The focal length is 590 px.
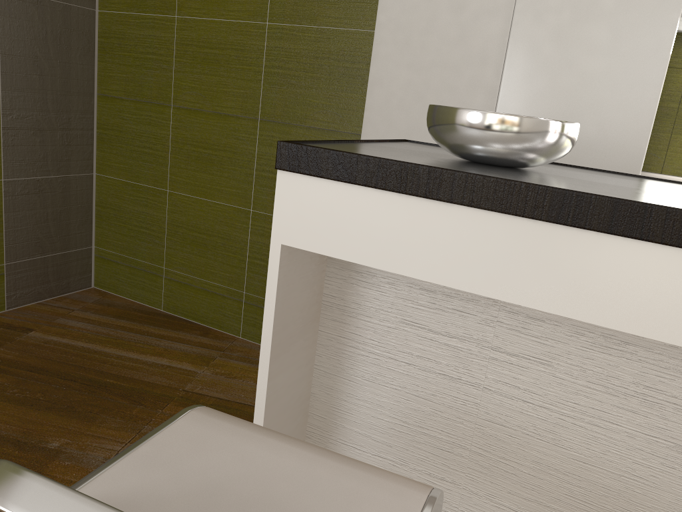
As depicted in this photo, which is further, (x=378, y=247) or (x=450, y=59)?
(x=450, y=59)

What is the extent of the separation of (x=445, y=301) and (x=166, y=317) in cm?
222

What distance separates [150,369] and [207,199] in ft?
2.84

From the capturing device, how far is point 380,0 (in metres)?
2.35

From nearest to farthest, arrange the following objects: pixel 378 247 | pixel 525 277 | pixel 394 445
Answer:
pixel 525 277
pixel 378 247
pixel 394 445

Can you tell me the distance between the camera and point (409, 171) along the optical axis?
100 cm

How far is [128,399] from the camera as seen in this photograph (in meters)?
2.29

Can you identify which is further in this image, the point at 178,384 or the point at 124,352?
the point at 124,352

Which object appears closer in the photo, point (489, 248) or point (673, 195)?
point (489, 248)

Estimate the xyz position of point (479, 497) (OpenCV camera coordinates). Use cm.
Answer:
(30, 52, 128)

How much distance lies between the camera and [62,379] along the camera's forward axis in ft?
7.81

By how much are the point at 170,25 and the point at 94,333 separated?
1515mm

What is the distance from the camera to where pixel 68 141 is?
3.04m

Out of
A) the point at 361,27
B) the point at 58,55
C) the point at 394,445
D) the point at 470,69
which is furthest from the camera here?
the point at 58,55

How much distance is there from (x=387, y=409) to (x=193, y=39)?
2146 millimetres

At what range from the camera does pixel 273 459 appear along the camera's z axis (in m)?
0.81

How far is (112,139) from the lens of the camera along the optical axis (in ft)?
10.3

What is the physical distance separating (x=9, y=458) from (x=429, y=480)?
1.37 metres

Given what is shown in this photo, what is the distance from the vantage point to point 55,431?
2.04 m

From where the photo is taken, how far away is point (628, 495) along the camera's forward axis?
3.71ft

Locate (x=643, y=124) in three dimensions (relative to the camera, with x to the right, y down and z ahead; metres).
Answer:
(1.03, -0.45, 2.01)

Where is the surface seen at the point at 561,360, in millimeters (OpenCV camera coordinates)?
(427, 202, 1143)

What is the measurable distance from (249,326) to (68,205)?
1.18 metres
